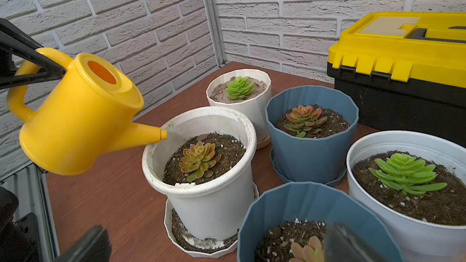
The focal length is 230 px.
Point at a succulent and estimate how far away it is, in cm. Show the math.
Pixel: (404, 172)
Edge pixels: (401, 191), (416, 157)
Span in the image = √((416 − 401)² + (191 − 157)²) = 37 px
Actual span ≈ 4.1 cm
Distance = focal length × actual span / span in the image = 230 × 4.1 / 37 = 25.5 cm
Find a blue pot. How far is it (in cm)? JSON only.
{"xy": [311, 159], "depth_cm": 33.0}
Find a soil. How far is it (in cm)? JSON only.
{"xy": [451, 207], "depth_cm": 23.4}
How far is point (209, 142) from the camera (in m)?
0.394
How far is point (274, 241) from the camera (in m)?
0.259
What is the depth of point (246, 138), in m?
0.349
